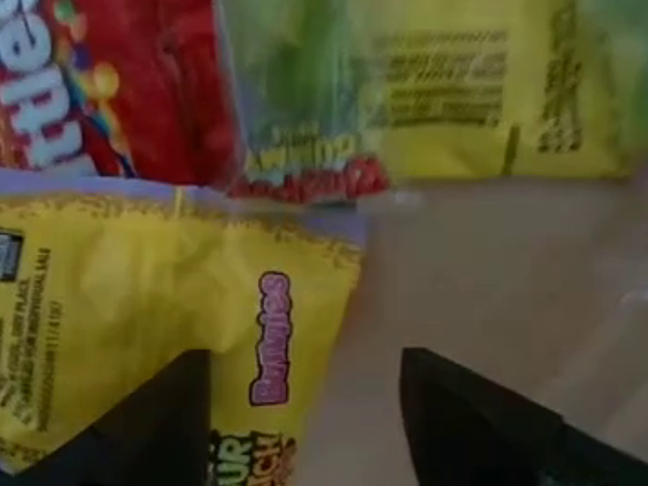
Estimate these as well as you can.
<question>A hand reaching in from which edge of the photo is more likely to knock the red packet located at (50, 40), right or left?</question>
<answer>left</answer>
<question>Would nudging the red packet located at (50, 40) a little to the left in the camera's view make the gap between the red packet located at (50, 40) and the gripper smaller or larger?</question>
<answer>larger</answer>
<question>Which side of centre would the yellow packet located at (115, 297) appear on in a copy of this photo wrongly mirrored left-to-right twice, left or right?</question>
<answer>left</answer>
